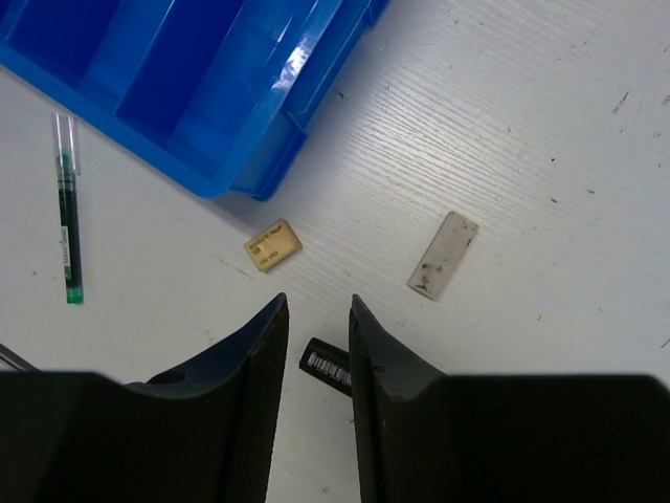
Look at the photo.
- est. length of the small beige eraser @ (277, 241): 1.3 inches
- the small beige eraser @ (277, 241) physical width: 0.9 inches
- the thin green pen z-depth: 12.0 inches
